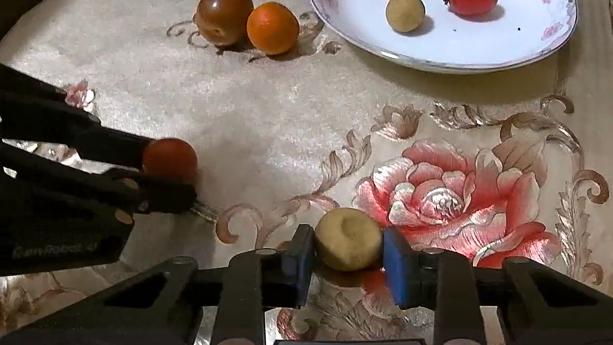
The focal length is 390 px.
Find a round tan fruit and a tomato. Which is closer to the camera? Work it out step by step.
Round tan fruit: at (347, 237), depth ≈ 13.9 cm
Tomato: at (171, 157), depth ≈ 17.5 cm
Depths: 13.9 < 17.5
Closer: round tan fruit
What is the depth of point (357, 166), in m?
0.19
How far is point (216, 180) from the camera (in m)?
0.19
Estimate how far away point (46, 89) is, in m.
0.14
